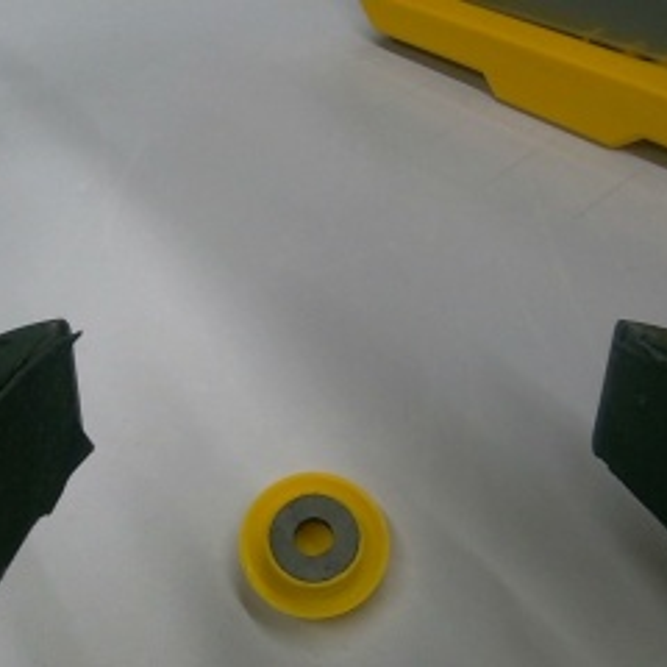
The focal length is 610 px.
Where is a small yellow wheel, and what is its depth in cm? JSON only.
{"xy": [315, 537], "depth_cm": 12.2}
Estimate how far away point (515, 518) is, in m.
0.126
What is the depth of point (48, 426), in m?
0.083
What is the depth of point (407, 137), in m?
0.221
